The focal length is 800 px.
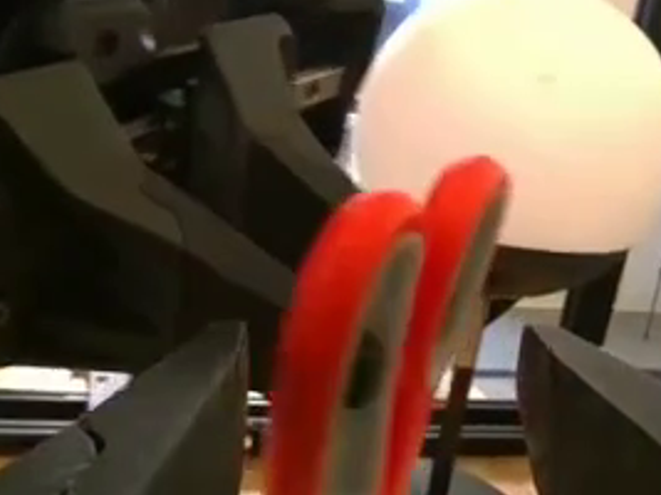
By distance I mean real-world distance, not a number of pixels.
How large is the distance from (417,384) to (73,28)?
10.0cm

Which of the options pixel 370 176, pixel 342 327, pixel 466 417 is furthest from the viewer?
pixel 466 417

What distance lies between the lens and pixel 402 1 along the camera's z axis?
332.0 cm

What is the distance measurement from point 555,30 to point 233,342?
42.6 cm

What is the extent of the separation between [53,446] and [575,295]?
2.271ft

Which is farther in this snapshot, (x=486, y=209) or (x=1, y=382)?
(x=1, y=382)

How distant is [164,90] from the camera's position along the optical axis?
0.182m

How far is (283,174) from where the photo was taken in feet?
0.533

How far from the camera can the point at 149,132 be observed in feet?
0.576

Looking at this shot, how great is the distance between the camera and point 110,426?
0.072 meters

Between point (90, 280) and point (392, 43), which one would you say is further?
point (392, 43)

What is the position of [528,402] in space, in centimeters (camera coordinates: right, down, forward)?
(2.5, 2.0, 10.5)

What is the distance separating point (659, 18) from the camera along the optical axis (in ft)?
2.123

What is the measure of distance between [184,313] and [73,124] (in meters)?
0.039

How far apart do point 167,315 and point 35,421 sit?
55.5cm

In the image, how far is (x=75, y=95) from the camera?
0.469 ft

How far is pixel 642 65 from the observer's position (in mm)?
476

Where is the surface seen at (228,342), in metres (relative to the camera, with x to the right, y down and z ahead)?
(-0.012, 0.011, 0.094)

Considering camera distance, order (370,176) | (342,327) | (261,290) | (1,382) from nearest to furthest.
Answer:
(342,327)
(261,290)
(370,176)
(1,382)

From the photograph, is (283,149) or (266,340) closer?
(266,340)

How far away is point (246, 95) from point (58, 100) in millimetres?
42

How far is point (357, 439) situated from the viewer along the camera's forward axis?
12.6 cm

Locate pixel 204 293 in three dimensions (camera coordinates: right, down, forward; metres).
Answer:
(-0.021, 0.008, 0.135)
